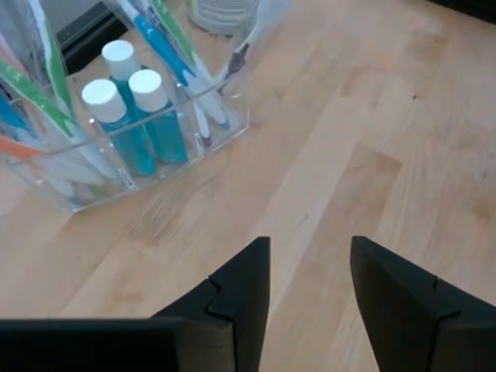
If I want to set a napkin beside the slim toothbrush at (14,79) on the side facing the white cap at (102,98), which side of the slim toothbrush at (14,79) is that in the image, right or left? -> Right.
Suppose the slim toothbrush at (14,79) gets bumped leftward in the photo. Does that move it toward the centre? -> No.
